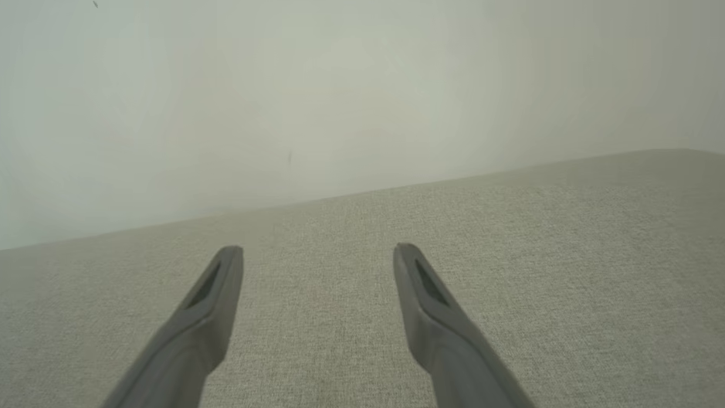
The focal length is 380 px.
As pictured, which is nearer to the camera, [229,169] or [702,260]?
[702,260]

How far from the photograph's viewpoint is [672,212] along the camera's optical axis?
28.6 centimetres

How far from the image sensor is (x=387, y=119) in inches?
20.61

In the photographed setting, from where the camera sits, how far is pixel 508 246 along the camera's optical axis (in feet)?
0.89

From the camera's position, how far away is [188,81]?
0.50 meters

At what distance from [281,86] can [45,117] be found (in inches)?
13.91

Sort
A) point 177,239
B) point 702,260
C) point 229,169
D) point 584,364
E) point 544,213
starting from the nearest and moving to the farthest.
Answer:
1. point 584,364
2. point 702,260
3. point 544,213
4. point 177,239
5. point 229,169

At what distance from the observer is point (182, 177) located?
0.56m

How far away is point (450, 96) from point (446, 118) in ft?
0.09

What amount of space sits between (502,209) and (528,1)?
0.936 ft

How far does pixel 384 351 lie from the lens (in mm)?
205

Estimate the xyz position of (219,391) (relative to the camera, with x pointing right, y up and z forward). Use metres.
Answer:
(-0.079, -0.104, 0.194)

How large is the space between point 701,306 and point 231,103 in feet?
1.67

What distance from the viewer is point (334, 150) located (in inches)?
21.29

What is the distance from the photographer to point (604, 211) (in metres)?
0.30

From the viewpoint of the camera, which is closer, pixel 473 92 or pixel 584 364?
pixel 584 364

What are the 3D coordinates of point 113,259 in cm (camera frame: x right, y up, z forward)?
(-24.8, -5.4, 35.1)

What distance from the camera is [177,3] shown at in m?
0.46

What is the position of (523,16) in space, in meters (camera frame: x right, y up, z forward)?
(0.185, 0.216, 0.474)

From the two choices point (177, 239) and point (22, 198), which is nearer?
point (177, 239)

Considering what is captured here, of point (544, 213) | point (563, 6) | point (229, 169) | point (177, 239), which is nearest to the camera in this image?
point (544, 213)

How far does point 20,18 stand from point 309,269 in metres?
0.53

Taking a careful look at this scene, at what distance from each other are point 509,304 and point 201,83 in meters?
0.46
